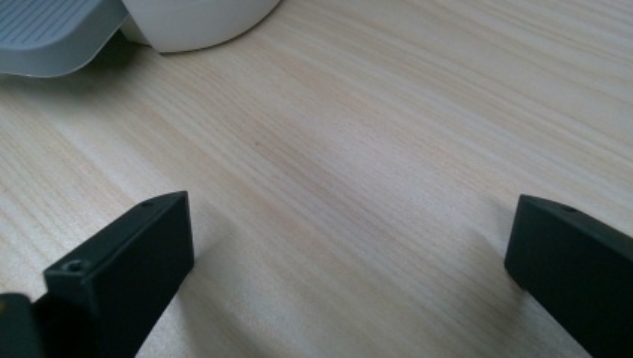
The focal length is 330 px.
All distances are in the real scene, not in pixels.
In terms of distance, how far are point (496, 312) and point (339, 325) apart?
0.046 meters

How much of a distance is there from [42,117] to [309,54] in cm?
11.2

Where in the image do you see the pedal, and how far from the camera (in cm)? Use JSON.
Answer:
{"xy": [52, 33], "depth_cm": 9.9}

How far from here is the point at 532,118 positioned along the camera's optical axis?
125mm

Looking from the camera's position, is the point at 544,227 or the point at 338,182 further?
the point at 338,182

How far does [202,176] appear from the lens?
116 mm

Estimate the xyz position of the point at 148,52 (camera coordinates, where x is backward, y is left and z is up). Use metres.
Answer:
(-0.144, 0.075, 0.056)

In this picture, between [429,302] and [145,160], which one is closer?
[429,302]

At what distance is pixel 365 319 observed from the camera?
3.71 inches

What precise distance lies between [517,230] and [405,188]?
38 mm

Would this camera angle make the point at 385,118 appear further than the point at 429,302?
Yes

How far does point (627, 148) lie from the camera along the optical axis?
0.386ft

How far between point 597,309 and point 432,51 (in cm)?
11.3

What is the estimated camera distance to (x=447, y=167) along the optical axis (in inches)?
4.56

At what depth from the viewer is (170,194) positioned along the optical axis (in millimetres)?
81

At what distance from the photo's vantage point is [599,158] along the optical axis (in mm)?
116

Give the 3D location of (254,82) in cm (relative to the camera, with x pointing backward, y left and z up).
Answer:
(-13.5, 2.5, 4.0)

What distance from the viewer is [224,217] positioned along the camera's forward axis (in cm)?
10.9
